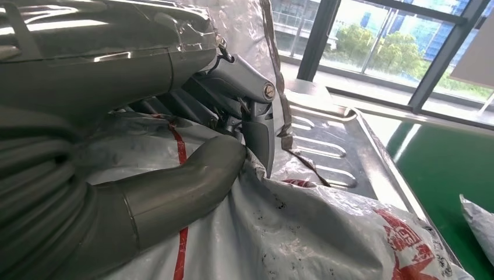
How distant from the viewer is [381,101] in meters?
2.61

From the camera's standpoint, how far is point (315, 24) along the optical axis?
7.866ft

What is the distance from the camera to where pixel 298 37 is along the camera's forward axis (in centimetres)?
252.6

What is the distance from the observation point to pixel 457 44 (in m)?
2.23

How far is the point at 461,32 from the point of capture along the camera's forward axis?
2182 mm

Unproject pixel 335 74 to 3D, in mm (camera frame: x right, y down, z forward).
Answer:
(972, -744, 2770)

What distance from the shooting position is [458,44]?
223.3 cm

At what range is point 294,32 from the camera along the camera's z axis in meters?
2.51

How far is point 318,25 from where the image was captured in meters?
2.39

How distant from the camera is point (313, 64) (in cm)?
258.1
